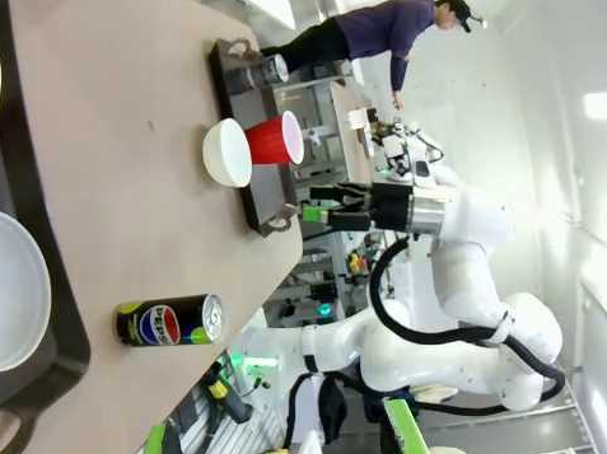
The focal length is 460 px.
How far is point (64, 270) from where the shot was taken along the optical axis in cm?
39.0

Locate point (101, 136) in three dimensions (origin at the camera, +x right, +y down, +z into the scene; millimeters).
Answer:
(-261, -121, 554)

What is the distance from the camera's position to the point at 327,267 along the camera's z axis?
10.000 feet

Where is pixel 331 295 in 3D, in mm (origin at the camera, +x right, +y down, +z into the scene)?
(187, 445, 2986)

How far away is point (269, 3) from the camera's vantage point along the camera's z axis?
1691mm

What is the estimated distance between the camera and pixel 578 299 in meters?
3.701

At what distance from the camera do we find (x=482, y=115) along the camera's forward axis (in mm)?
4488

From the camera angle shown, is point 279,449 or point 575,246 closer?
point 279,449

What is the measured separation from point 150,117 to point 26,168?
1.136 feet

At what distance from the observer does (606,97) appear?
2.931m

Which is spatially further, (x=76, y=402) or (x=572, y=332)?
(x=572, y=332)

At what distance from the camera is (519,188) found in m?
4.526

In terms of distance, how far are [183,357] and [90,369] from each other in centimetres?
22.3

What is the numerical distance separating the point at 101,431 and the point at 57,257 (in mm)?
222

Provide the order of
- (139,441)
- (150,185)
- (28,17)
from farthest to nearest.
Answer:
1. (150,185)
2. (139,441)
3. (28,17)

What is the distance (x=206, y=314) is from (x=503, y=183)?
467.7 centimetres

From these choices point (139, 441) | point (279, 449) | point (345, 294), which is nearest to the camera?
point (139, 441)

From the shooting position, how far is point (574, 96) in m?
3.403

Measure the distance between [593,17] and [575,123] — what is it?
968 mm

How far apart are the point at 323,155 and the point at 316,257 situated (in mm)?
830

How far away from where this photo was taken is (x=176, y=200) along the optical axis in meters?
0.734

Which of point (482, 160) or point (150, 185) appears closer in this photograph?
point (150, 185)

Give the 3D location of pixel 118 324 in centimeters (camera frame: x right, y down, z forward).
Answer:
(-22.1, 11.7, 51.6)
